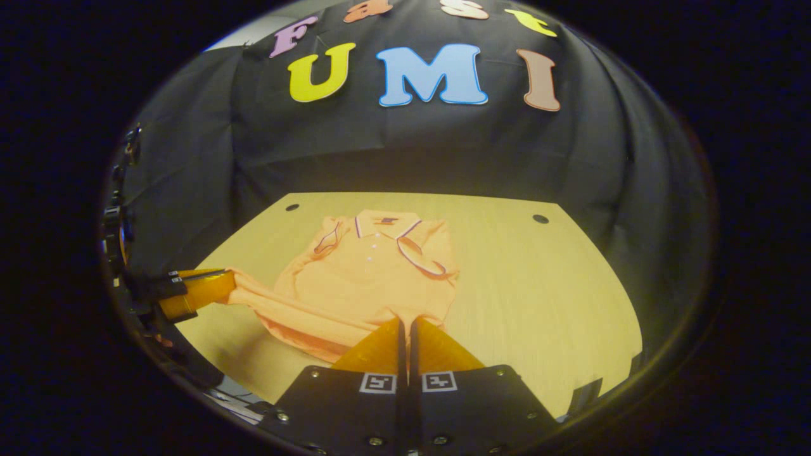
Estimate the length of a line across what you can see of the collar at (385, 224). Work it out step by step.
True span ≈ 15.1 cm
Endpoints: (355, 222), (414, 226)
Apparent span = √((414 − 355)² + (226 − 222)²) = 59 px
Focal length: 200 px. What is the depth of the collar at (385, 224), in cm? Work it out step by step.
Depth = focal length × true span / apparent span = 200 × 15.1 / 59 = 51.2 cm
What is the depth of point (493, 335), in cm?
24.0
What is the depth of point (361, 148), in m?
0.63
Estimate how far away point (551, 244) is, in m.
0.40
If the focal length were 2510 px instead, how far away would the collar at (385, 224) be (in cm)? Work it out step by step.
Depth = focal length × true span / apparent span = 2510 × 15.1 / 59 = 642.4 cm
